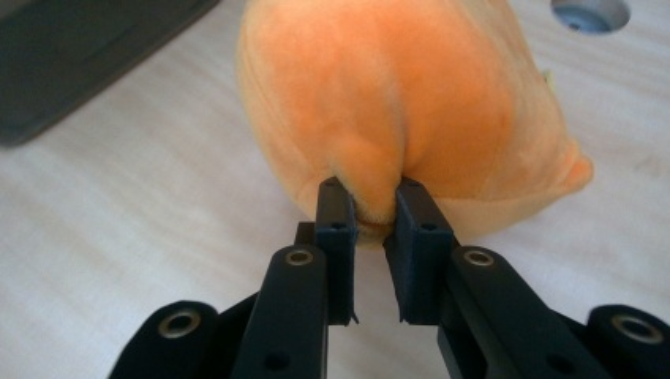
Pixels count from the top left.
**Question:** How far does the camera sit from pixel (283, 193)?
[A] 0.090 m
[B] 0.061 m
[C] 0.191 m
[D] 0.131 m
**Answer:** [C] 0.191 m

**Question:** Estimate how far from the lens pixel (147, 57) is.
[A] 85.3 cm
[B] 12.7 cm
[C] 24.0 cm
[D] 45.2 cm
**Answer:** [C] 24.0 cm

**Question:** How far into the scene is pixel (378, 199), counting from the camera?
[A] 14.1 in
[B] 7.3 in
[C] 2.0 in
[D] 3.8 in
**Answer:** [D] 3.8 in

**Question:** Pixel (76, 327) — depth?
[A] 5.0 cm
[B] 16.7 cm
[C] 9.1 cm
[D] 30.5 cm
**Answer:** [B] 16.7 cm

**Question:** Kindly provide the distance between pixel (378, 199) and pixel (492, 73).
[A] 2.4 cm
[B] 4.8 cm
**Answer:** [B] 4.8 cm

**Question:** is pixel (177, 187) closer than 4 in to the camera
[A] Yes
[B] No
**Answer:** [B] No

